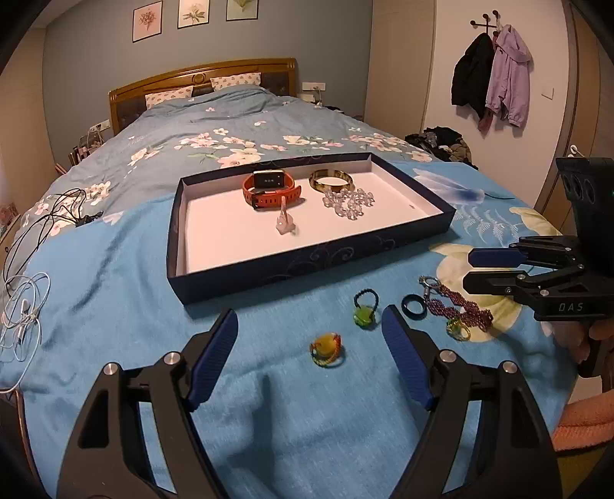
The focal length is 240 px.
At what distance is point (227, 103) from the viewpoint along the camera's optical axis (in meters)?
1.435

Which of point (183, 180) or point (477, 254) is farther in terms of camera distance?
point (183, 180)

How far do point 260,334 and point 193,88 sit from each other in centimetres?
219.6

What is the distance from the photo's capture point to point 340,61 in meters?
1.906

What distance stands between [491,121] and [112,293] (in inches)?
76.45

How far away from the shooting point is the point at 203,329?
15.2 cm

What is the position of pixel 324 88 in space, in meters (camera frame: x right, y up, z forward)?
(0.161, 1.681, 2.082)

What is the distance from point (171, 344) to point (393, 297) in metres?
0.176

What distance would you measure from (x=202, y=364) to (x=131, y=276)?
17.1 cm

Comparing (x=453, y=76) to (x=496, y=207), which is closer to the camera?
(x=496, y=207)

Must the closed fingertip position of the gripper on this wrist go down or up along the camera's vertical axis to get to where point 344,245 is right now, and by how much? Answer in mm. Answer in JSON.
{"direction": "up", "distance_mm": 37}

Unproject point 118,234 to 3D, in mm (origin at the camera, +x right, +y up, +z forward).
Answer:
(-234, 17, 219)

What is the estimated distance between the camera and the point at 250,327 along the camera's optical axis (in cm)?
15.8

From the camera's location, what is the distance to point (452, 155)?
4.392ft

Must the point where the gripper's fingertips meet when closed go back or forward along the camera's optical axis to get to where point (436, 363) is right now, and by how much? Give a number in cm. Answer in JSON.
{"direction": "back", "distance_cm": 6.3}

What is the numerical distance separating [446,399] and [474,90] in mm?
1764

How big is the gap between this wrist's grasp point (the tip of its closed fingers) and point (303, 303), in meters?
0.047

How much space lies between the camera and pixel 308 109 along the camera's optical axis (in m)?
1.298

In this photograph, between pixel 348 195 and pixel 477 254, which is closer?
pixel 477 254

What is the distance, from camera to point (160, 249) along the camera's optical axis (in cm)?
21.1

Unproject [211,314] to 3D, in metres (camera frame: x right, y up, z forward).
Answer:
(-0.074, -0.050, 0.163)

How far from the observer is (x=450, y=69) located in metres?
1.197

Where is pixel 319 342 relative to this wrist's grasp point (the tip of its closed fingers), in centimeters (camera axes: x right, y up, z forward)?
(0.6, -2.6, 1.3)

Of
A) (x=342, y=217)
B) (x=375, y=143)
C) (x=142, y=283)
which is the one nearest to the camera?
(x=142, y=283)

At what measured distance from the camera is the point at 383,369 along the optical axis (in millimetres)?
137

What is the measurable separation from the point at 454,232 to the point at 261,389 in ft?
0.890

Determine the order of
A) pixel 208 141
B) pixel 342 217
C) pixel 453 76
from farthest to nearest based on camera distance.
pixel 453 76 → pixel 208 141 → pixel 342 217
